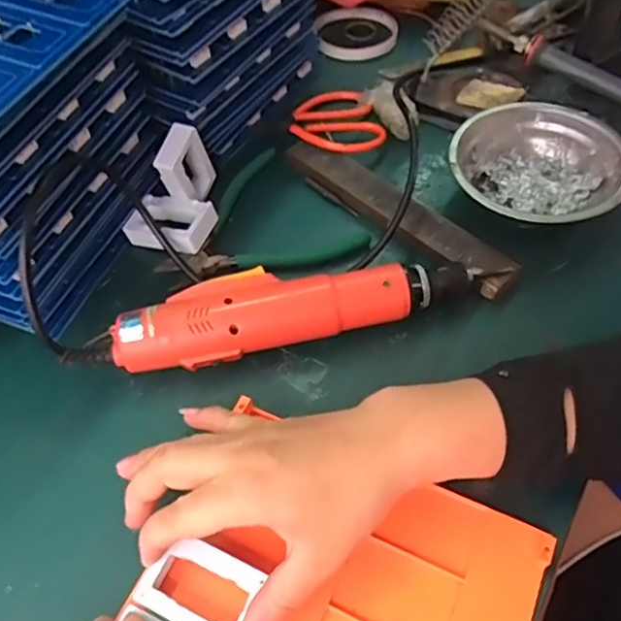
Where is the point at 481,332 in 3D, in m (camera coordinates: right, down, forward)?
(0.120, 0.015, 0.412)

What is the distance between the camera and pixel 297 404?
377 mm

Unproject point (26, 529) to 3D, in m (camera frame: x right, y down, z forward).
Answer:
(-0.162, 0.125, 0.342)

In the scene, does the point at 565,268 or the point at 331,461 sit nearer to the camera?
the point at 331,461

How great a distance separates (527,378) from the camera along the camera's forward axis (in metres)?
0.312

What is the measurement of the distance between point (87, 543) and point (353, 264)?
9.99 inches

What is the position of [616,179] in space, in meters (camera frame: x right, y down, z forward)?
(0.225, -0.096, 0.435)

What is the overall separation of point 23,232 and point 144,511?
0.164 meters

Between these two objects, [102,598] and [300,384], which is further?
[300,384]

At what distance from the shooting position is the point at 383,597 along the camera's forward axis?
30.6 centimetres

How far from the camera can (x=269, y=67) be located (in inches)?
20.11

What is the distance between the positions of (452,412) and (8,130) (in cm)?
27.7

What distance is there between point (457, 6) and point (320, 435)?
0.504 metres

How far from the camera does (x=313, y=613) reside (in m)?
0.302

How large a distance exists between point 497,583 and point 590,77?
1.432 feet

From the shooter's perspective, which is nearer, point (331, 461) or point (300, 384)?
point (331, 461)

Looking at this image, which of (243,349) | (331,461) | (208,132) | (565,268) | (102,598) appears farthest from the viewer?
(208,132)

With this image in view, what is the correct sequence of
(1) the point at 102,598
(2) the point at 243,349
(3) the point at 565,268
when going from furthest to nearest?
(3) the point at 565,268 → (2) the point at 243,349 → (1) the point at 102,598

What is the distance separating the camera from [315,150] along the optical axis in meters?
0.493

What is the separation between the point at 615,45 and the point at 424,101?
6.85 inches

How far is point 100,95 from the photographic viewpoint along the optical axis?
0.385m

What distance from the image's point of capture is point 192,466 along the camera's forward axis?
295 mm

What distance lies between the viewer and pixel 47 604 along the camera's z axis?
1.049 ft
